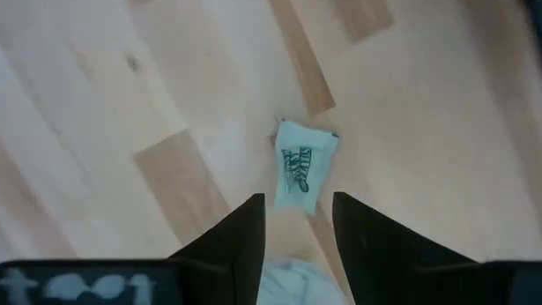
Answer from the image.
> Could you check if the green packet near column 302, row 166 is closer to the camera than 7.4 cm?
Nope.
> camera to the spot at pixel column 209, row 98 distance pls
~16.8 cm.
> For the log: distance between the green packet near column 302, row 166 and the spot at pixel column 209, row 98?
~6.7 cm.
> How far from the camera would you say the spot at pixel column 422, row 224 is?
~16.1 cm.
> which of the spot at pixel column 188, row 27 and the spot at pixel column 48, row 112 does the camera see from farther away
The spot at pixel column 48, row 112.
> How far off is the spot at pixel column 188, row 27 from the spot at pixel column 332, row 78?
~8.5 cm.
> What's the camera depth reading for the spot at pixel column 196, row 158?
~17.8 cm.
